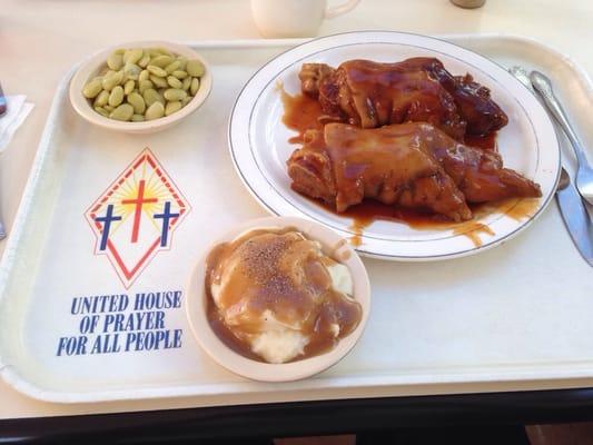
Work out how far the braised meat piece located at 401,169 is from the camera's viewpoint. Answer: 59.4 centimetres
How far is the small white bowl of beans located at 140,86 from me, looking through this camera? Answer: 64.5 centimetres
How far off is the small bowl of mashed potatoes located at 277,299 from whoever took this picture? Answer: 49.1 centimetres
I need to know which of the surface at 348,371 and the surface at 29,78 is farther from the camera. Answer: the surface at 29,78
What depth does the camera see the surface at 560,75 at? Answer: 72.3 centimetres
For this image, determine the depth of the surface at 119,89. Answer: 63.8 centimetres
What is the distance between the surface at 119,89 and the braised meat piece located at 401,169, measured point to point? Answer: 23.5 centimetres
